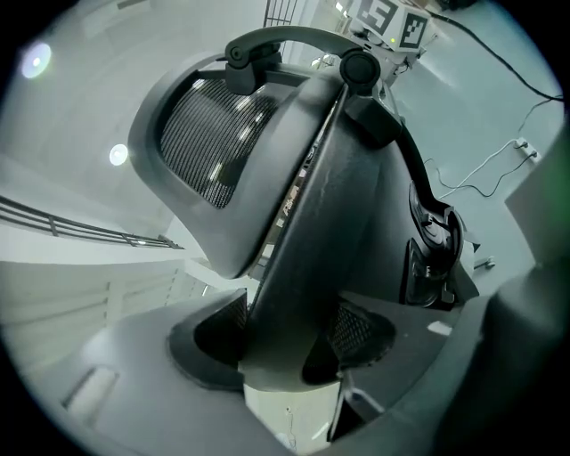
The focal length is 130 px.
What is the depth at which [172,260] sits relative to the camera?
1.795m

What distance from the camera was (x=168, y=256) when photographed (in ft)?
5.942

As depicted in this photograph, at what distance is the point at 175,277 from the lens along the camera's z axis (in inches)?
92.19

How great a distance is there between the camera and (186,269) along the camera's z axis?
2.217m

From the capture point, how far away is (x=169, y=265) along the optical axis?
1.754m
